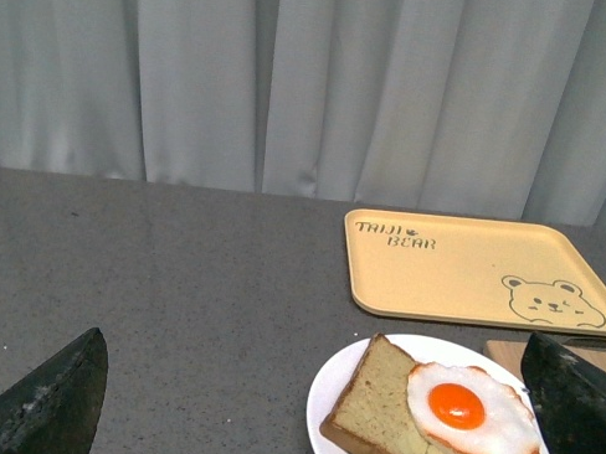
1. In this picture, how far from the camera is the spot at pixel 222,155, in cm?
About 73.7 centimeters.
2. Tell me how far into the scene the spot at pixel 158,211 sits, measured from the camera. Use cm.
69.9 centimeters.
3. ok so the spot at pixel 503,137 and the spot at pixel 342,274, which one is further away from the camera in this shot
The spot at pixel 503,137 is more distant.
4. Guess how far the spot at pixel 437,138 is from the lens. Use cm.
Close to 71.7 centimeters.
